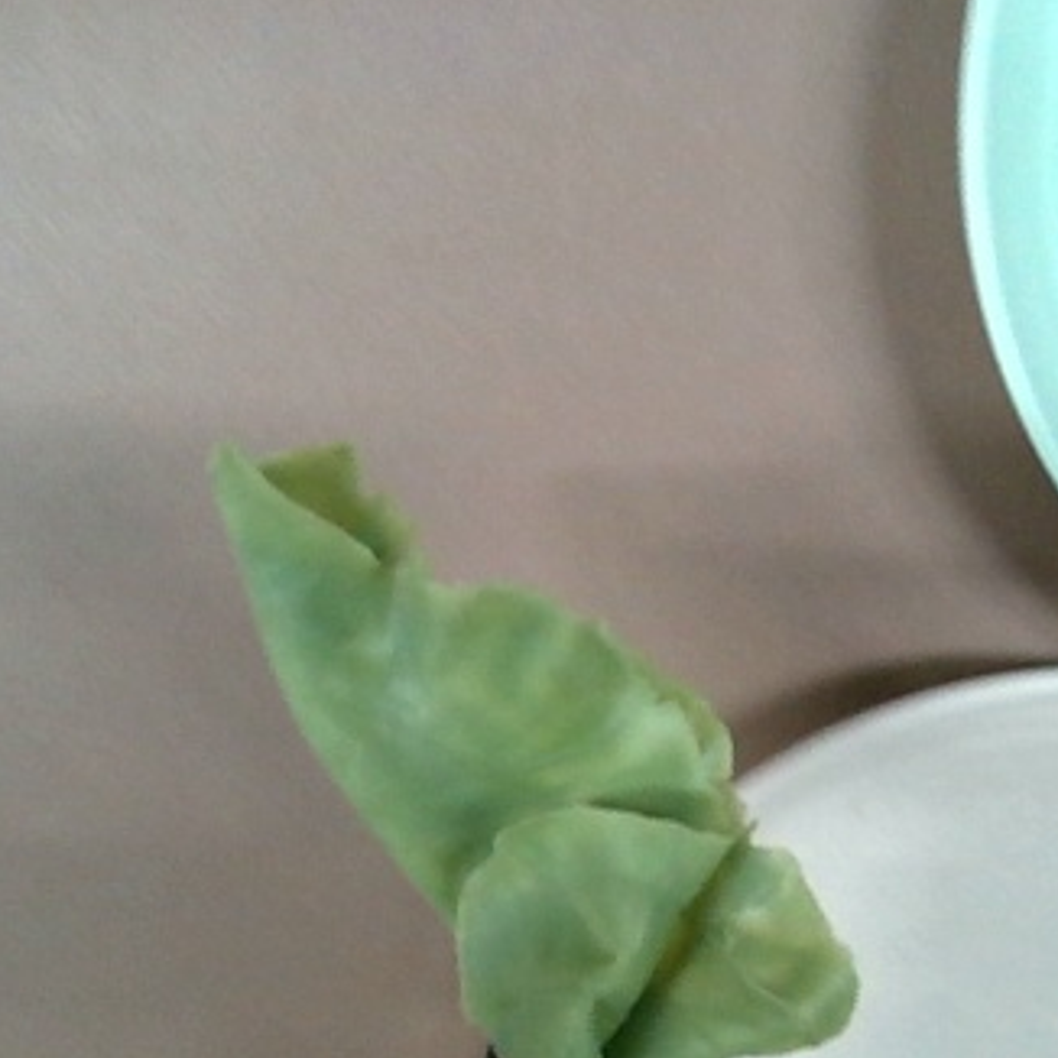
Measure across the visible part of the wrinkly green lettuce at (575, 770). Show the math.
Real size ≈ 3.7 cm
Endpoints: (394, 856), (708, 708)
Apparent size = √((708 − 394)² + (856 − 708)²) = 347 px
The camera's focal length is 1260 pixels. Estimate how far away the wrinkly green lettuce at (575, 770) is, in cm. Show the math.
Depth = focal length × real size / apparent size = 1260 × 3.7 / 347 = 13.4 cm
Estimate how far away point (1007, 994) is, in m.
0.235
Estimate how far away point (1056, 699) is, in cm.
20.6
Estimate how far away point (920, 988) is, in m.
0.235
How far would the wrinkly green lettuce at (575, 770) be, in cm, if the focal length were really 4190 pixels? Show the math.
Depth = focal length × real size / apparent size = 4190 × 3.7 / 347 = 44.7 cm
